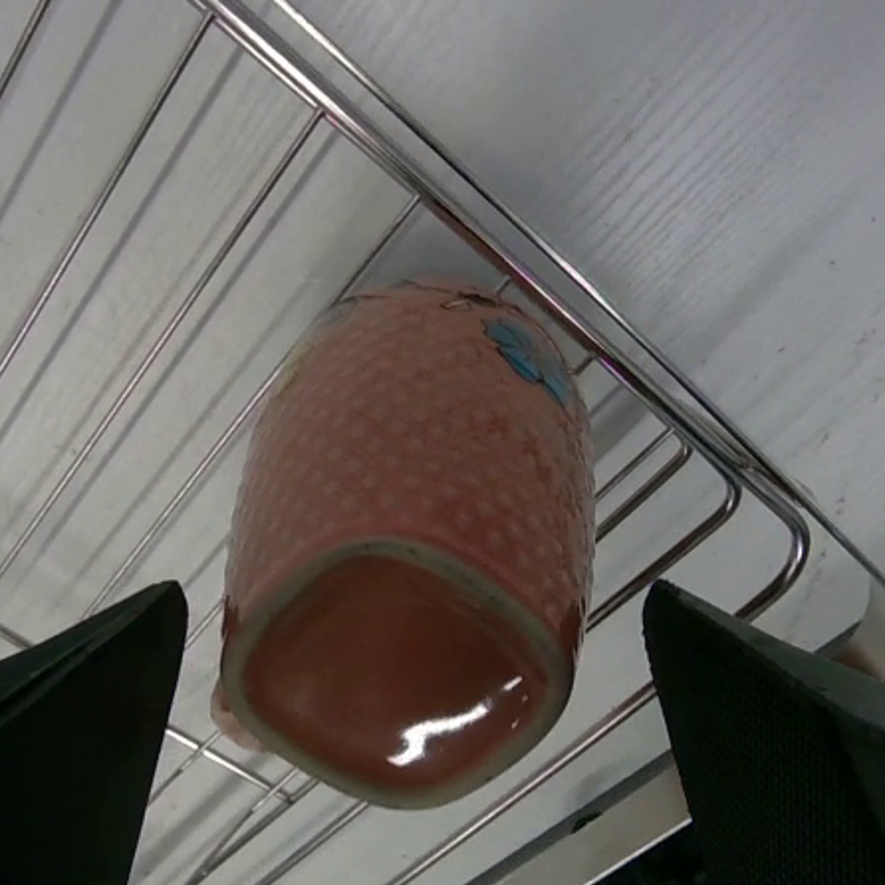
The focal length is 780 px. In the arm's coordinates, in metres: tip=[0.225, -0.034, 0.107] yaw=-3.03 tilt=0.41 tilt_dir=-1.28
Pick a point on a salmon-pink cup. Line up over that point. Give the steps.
Salmon-pink cup: pixel (407, 580)
Going straight down, the gripper lands at: (409, 582)
Gap right in the image ≈ 0.003 m
Gap up in the image ≈ 0.023 m
Image right, in the arm's axes = (cos(yaw), sin(yaw)) = (cos(-3.03), sin(-3.03)) = (-0.994, -0.111)
Image up, in the arm's axes = (-sin(yaw), cos(yaw)) = (0.111, -0.994)
Move = gap right · image right + gap up · image up = 0.003 · (-0.994, -0.111) + 0.023 · (0.111, -0.994) = (0.000, -0.023) m
New position = tip + move = (0.225, -0.034) + (0.000, -0.023) = (0.225, -0.057) m
Distance to move = √(0.000² + (-0.023)²) = 0.023 m
Lined up to begin with (within 0.02 m)? 0.023 ≥ 0.02, so no
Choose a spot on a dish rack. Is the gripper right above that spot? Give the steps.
Dish rack: pixel (58, 487)
Going straight down, the gripper lands at: (409, 582)
Gap right in the image ≈ -0.125 m
Gap up in the image ≈ -0.033 m (measured in the arm's xy plane; from this camera angle, the point appears above the landing spot)
Image right, in the arm's axes = (cos(yaw), sin(yaw)) = (cos(-3.03), sin(-3.03)) = (-0.994, -0.111)
Image up, in the arm's axes = (-sin(yaw), cos(yaw)) = (0.111, -0.994)
Move = gap right · image right + gap up · image up = -0.125 · (-0.994, -0.111) + (-0.033) · (0.111, -0.994) = (0.121, 0.047) m
New position = tip + move = (0.225, -0.034) + (0.121, 0.047) = (0.346, 0.013) m
Distance to move = √(0.121² + 0.047²) = 0.130 m
Lined up (within 0.02 m)? 0.130 ≥ 0.02, so no
